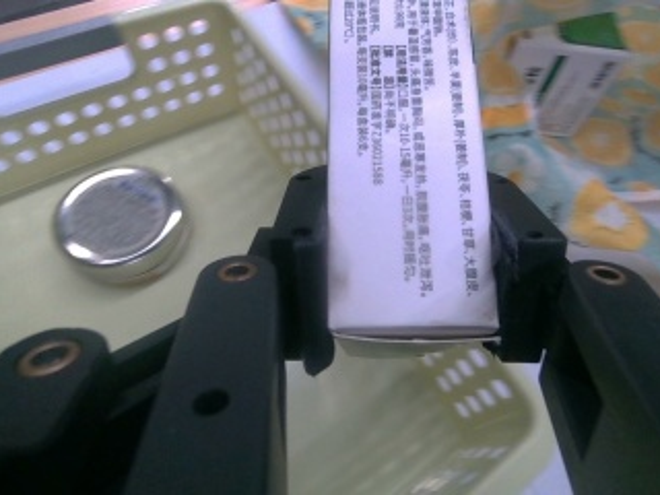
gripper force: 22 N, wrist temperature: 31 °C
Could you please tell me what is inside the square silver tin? The silver tin is round, and it's closed.
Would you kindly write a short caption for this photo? Gripper holding a printed box above a basket
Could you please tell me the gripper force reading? 22 N
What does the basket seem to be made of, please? Plastic
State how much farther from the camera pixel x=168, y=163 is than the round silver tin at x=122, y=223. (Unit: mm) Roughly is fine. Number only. 48
